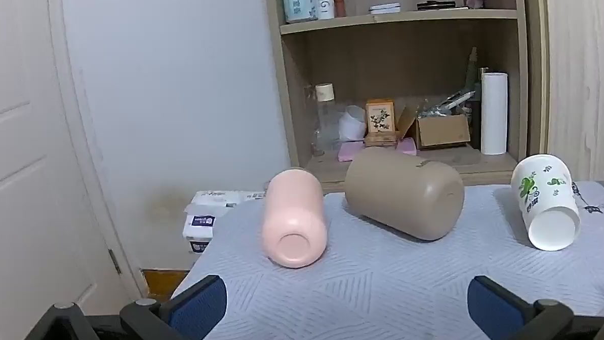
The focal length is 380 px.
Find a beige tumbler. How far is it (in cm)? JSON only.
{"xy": [412, 194], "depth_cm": 33.6}
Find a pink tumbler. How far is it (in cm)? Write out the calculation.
Location: (294, 228)
Opposite edges: (263, 218), (324, 218)
Apparent size = 324 - 263 = 61 px
Physical size ~ 5.4 cm
Depth = focal length * physical size / apparent size = 380 * 5.4 / 61 = 33.6 cm
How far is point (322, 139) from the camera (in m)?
0.91
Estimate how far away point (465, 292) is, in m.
0.29
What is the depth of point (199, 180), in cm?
120.1
